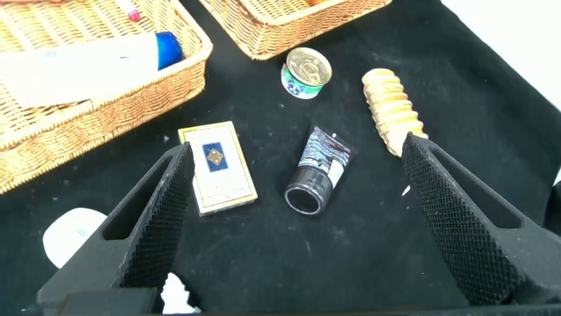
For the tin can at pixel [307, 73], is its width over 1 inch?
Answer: yep
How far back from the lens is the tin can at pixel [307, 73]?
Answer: 14.7 inches
